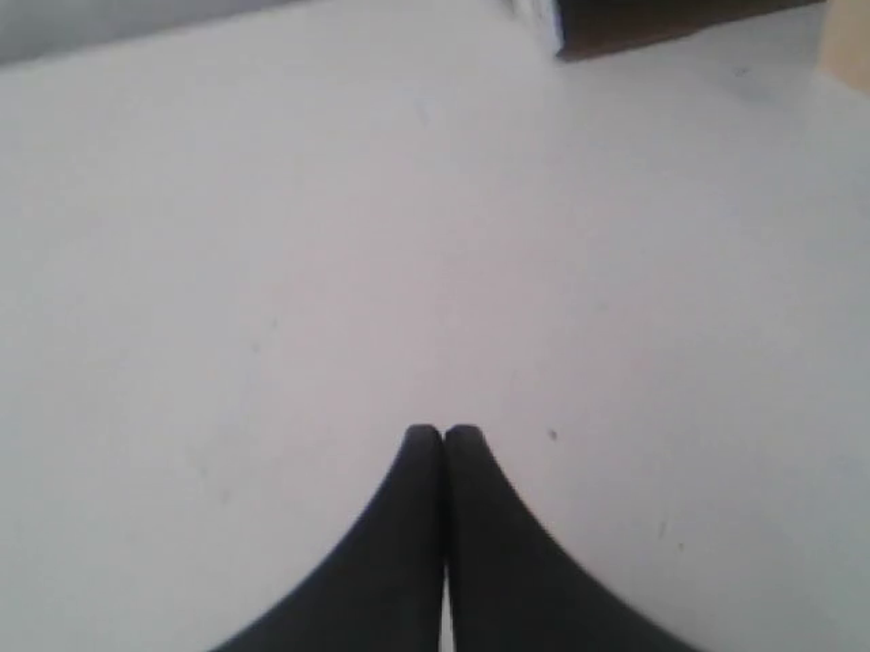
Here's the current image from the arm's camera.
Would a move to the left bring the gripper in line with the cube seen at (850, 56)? nope
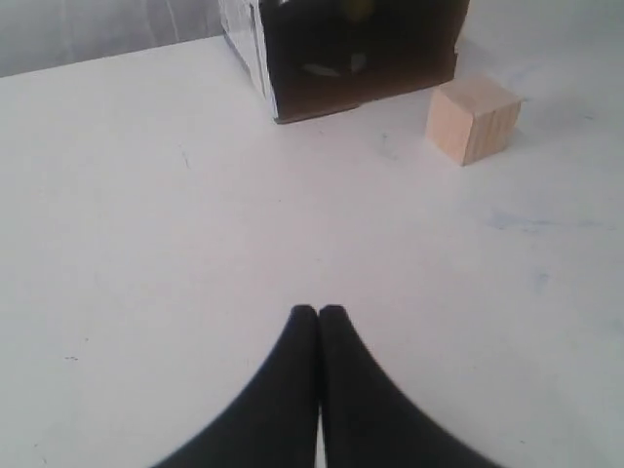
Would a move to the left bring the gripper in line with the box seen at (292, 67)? yep
